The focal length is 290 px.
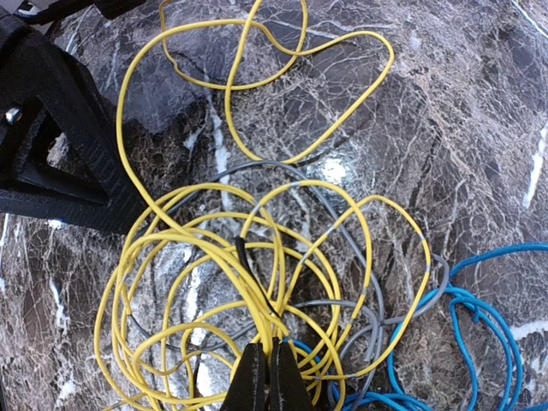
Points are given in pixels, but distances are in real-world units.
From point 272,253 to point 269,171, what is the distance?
34 mm

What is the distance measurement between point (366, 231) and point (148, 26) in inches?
7.73

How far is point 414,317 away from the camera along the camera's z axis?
9.0 centimetres

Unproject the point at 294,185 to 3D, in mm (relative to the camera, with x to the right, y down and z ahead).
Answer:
(11, -8, 117)

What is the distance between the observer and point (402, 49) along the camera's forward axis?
126 millimetres

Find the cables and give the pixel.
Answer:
[282, 300]

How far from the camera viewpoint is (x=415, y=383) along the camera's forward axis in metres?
0.09

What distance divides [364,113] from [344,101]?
0.035 feet

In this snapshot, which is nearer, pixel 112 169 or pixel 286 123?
pixel 112 169

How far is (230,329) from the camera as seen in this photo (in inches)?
4.25

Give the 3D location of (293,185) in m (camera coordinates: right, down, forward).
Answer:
(0.011, -0.008, 0.116)

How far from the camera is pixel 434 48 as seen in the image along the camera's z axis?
4.83 inches

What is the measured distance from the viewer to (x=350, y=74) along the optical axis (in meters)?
0.13

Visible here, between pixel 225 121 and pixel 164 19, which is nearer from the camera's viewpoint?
pixel 225 121

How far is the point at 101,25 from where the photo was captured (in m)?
0.19

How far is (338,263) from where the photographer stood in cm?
10.7

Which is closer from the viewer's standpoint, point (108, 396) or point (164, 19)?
point (108, 396)
